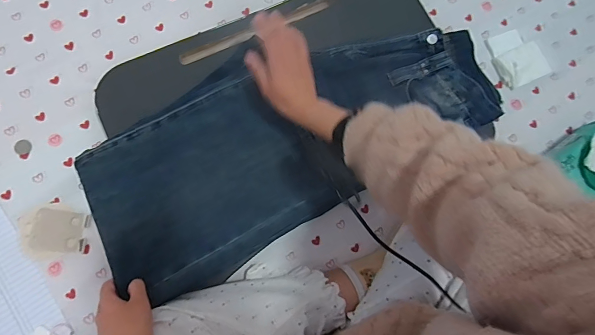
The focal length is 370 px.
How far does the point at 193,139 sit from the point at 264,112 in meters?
0.119

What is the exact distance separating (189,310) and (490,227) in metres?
0.384

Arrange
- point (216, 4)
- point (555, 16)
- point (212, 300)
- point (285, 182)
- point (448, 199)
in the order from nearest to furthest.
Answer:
point (448, 199)
point (212, 300)
point (285, 182)
point (216, 4)
point (555, 16)

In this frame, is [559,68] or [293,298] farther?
[559,68]

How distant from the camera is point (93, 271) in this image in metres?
0.545

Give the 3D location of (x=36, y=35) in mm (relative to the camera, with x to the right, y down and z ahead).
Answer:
(-446, -225, 593)

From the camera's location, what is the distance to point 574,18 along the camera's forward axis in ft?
2.402

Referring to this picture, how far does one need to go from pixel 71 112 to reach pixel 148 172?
7.36 inches

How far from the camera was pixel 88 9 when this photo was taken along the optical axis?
0.616 metres

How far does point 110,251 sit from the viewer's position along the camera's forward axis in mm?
508

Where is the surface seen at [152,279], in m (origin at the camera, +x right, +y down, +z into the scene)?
(-0.206, 0.157, 0.517)

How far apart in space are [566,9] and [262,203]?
703 millimetres

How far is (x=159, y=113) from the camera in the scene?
1.835 ft

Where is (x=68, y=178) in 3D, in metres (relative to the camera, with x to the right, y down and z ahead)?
(-0.368, 0.017, 0.570)

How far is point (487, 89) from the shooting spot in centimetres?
62.4

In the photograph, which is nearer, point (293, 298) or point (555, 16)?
point (293, 298)

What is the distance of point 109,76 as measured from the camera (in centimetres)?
57.0

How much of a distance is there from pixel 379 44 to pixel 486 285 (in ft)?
1.489

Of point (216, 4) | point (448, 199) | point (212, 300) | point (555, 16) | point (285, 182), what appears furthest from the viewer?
point (555, 16)

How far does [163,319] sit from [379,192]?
0.316 metres

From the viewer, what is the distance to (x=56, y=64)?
0.593m

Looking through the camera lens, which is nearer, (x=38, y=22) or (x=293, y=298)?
(x=293, y=298)

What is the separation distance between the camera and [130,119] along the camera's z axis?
58.8 centimetres
